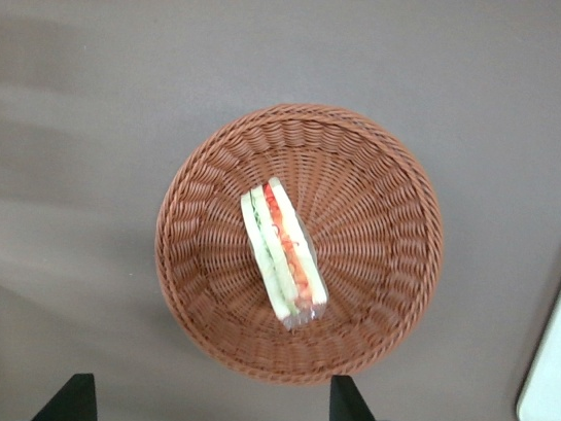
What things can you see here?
A basket, a wrapped sandwich, dark gripper tips and a pale object at the edge
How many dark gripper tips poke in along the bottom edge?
Two
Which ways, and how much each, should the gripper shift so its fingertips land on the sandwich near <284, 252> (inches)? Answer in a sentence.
The fingertips will meet the sandwich near <284, 252> after a gripper-frame move of 1.9 inches right, 0.7 inches up and 8.3 inches forward.
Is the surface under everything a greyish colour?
Yes, it's grey
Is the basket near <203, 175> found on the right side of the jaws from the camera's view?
no
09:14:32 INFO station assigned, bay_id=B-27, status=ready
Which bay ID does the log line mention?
B-27
